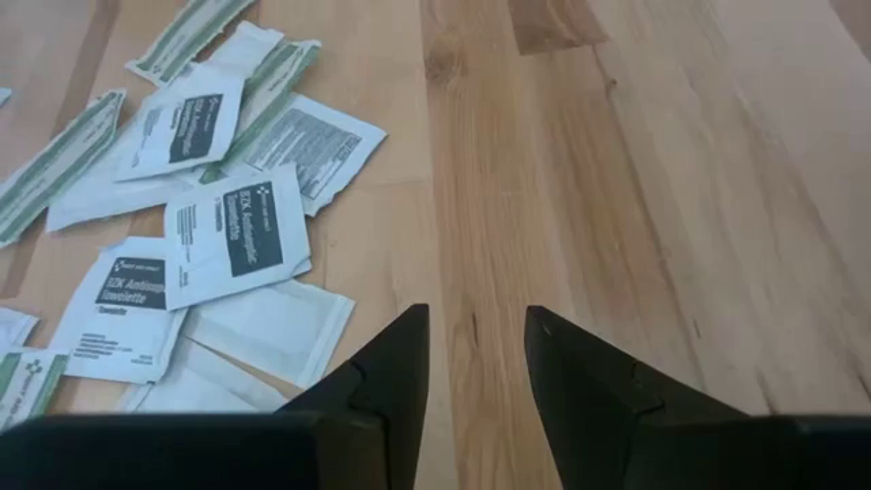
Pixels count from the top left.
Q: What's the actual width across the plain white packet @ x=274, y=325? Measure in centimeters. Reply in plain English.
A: The plain white packet @ x=274, y=325 measures 3.1 cm across.
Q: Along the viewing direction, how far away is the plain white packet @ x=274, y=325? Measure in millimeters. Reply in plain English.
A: The plain white packet @ x=274, y=325 appears at a camera distance of 157 mm.
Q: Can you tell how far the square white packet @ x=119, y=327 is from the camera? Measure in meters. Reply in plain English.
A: The square white packet @ x=119, y=327 lies at roughly 0.165 m from the camera.
